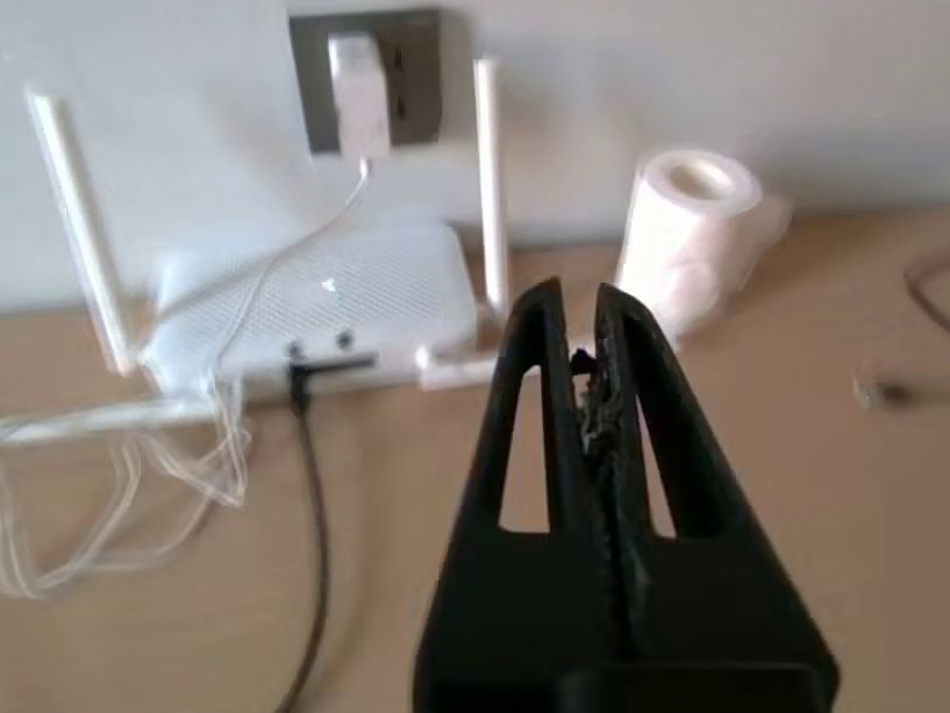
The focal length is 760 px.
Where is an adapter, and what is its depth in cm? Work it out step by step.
Position in the image: (359, 98)
Edges: (353, 33), (368, 160)
Size in the image = sqrt((368 - 353)^2 + (160 - 33)^2) = 128 px
Actual size ≈ 7.3 cm
Depth = focal length * actual size / size in the image = 760 * 7.3 / 128 = 43.3 cm
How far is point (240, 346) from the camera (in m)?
0.466
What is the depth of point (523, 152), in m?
0.530
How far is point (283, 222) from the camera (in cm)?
52.4
